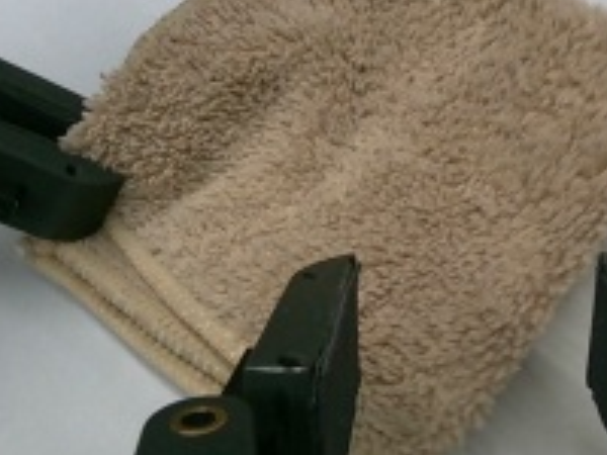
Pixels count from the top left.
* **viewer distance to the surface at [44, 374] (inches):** 6.8
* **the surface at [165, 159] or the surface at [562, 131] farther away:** surface at [165, 159]
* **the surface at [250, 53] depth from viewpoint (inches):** 7.1
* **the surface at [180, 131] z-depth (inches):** 6.9
